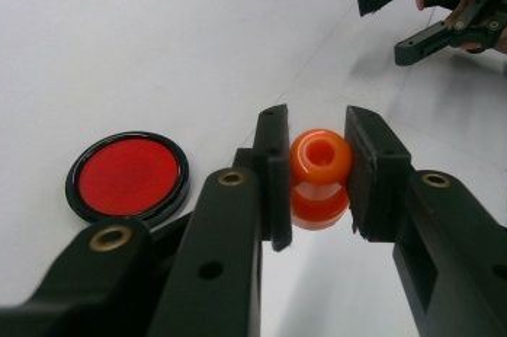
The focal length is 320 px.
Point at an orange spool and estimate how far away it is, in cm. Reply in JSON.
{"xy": [321, 159], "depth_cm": 10.4}
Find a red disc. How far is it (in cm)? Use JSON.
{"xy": [128, 173], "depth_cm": 19.1}
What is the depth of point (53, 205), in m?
0.184
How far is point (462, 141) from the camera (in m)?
0.274
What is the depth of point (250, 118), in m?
0.249
